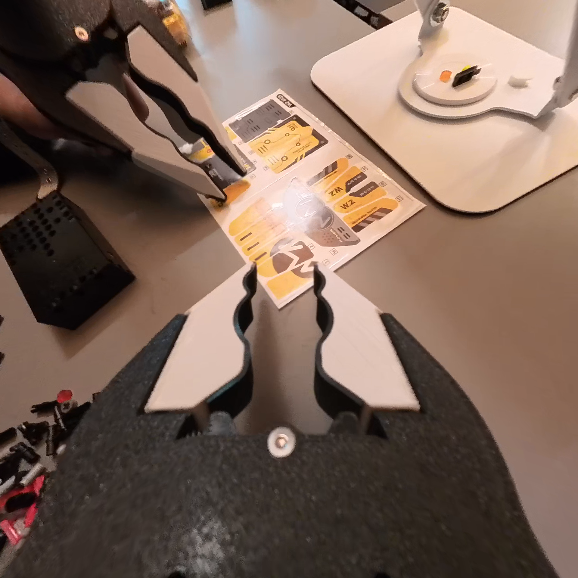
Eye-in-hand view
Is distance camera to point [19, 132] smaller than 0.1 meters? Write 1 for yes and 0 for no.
0
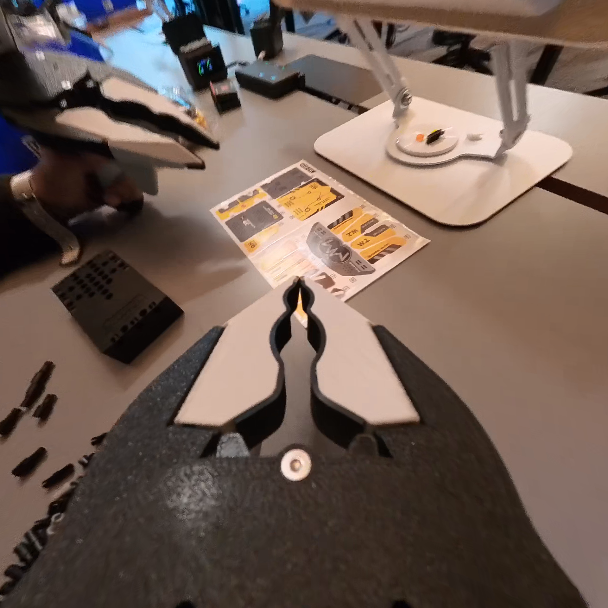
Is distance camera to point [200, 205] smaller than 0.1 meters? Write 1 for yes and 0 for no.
0
